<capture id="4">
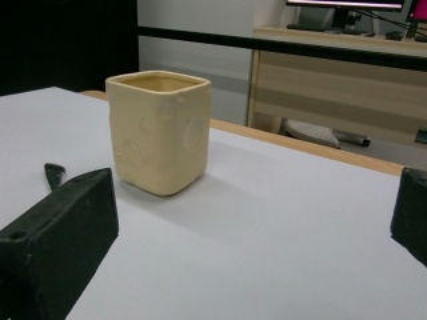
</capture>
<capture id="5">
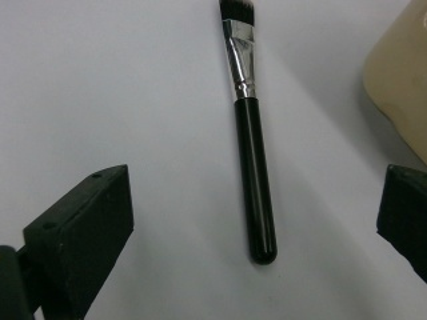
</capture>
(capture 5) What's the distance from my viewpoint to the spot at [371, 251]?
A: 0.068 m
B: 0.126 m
B: 0.126 m
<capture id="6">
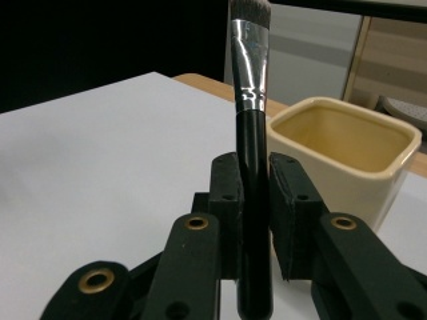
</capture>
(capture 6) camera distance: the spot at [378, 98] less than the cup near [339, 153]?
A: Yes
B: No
B: No
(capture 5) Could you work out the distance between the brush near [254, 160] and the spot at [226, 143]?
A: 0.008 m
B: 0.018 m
B: 0.018 m
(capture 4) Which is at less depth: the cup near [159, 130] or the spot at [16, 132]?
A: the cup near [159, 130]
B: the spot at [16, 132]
A: the cup near [159, 130]
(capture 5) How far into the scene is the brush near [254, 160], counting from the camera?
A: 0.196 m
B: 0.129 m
B: 0.129 m
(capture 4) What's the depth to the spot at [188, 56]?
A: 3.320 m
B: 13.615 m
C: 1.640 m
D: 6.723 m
C: 1.640 m
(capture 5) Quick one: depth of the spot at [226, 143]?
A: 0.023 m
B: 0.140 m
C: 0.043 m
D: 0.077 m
B: 0.140 m
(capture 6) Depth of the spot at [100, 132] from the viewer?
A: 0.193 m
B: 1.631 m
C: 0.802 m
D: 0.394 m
D: 0.394 m
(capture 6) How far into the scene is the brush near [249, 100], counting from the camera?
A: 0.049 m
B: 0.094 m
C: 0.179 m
B: 0.094 m
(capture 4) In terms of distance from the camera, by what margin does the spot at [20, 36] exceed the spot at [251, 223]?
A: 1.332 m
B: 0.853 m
B: 0.853 m
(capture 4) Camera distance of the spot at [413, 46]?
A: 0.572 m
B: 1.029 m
B: 1.029 m
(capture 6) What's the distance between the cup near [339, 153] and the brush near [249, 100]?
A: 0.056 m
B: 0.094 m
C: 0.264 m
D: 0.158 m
D: 0.158 m
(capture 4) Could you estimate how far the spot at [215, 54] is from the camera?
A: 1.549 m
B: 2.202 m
A: 1.549 m
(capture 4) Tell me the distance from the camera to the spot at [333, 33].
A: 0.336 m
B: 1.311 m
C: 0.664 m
B: 1.311 m
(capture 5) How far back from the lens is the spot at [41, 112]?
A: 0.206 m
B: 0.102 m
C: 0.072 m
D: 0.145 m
D: 0.145 m
